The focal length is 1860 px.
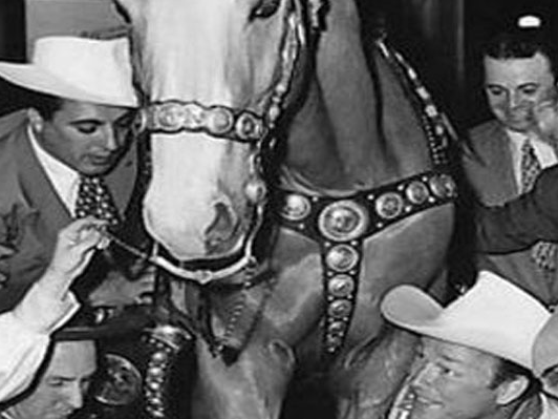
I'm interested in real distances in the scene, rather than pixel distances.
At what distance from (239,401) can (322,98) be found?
19.5 inches

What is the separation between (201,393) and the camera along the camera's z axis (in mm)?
3040

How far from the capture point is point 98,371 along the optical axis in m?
3.16

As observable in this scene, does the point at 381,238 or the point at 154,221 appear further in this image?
the point at 381,238

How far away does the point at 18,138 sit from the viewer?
320 cm

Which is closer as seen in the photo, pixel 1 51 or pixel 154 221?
pixel 154 221

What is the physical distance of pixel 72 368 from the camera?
2.96 meters

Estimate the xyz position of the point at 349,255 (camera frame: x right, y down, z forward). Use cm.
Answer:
(11, 7, 280)

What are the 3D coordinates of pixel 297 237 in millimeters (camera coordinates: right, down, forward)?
(28, 43, 2795)

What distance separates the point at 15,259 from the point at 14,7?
2.64m

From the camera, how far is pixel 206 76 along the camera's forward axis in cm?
239

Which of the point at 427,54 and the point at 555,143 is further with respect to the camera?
the point at 427,54

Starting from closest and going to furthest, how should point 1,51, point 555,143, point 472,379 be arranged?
point 472,379 → point 555,143 → point 1,51

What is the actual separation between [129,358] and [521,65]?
1103mm

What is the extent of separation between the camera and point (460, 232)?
3.26 metres

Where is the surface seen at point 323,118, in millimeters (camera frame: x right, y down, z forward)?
(66, -136, 2774)

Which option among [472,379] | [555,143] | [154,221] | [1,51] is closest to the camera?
[154,221]

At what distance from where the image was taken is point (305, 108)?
2741 millimetres

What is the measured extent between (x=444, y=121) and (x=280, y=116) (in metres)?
0.47

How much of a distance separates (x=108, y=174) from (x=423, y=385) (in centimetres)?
71

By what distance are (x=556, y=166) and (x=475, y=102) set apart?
3419 mm

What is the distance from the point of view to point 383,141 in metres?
2.87

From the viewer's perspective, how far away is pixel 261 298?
2833 mm
